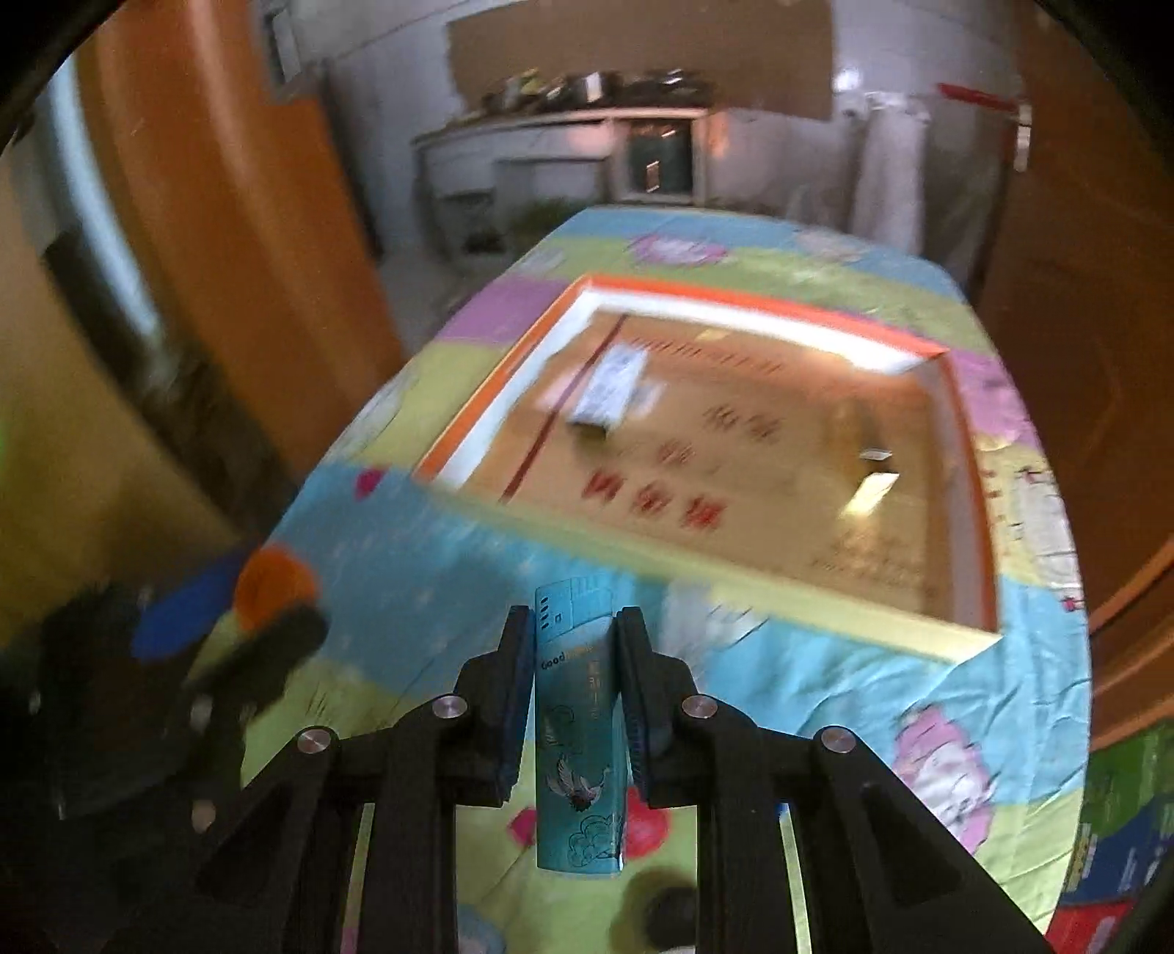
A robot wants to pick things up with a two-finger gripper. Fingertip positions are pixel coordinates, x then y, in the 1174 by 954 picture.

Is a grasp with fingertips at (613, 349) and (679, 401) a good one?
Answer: No

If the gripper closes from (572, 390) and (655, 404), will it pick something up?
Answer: Yes

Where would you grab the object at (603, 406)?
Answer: [[577, 390], [649, 402]]

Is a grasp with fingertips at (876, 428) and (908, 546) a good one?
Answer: No

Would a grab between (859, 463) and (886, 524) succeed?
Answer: No

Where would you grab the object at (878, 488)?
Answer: [[820, 448], [898, 454]]

